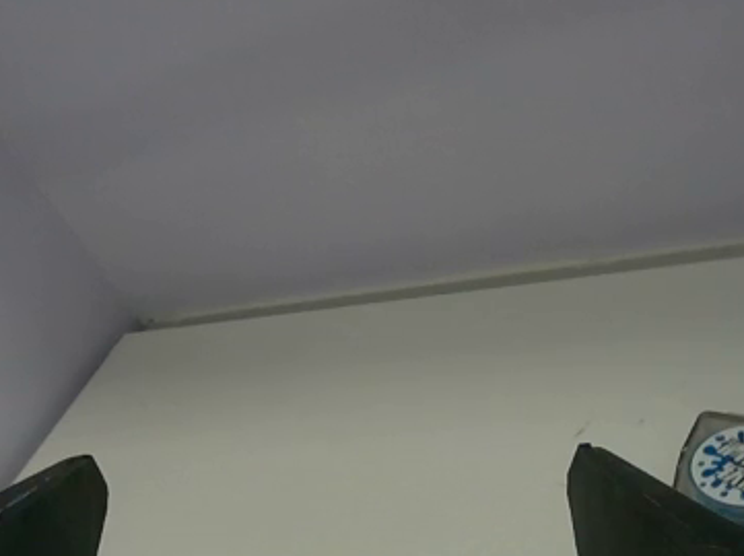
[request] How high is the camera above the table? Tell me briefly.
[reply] The lens's height over the table is 455 millimetres.
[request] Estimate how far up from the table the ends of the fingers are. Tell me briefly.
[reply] The tool tip's height over the table is 358 millimetres.
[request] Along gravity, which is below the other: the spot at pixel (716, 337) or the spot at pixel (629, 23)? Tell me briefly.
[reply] The one that's lower is the spot at pixel (716, 337).
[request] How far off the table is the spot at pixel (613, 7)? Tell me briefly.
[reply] The spot at pixel (613, 7) is 218 millimetres above the table.
